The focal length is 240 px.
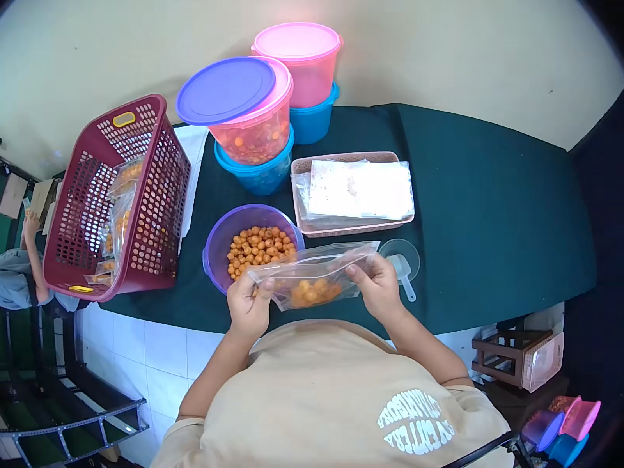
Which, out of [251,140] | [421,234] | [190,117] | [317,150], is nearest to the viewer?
[190,117]

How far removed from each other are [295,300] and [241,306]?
0.378ft

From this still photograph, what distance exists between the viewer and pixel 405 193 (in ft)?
2.054

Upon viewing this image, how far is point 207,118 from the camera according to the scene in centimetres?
36.3

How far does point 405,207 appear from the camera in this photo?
2.031ft

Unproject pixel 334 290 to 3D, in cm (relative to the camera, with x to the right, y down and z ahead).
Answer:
(3.9, 9.6, 39.7)

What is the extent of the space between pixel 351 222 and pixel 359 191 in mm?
87

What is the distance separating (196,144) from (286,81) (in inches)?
21.90

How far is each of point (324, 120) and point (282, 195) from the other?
27.8 centimetres

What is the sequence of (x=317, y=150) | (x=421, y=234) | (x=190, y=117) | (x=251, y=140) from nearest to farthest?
(x=190, y=117) → (x=251, y=140) → (x=421, y=234) → (x=317, y=150)

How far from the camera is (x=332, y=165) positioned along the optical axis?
65.9 cm

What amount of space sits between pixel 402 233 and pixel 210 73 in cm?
64.1

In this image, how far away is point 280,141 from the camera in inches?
20.42

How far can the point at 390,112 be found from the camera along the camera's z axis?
0.770 meters

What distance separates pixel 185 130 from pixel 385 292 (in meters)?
0.918

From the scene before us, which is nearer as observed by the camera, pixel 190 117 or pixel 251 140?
pixel 190 117

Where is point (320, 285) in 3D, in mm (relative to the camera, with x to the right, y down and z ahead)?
(14, 82, 376)

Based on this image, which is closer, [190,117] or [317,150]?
[190,117]

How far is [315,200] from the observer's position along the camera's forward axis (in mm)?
633

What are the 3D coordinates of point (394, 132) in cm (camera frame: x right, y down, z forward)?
(28.8, -34.8, 74.0)

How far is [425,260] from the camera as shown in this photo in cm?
62.6

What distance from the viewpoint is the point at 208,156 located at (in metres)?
0.755
